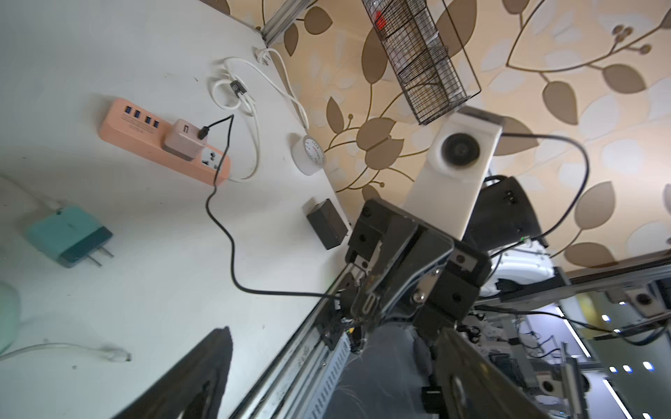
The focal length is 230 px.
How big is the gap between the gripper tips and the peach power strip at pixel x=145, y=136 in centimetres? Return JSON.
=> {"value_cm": 35.4}
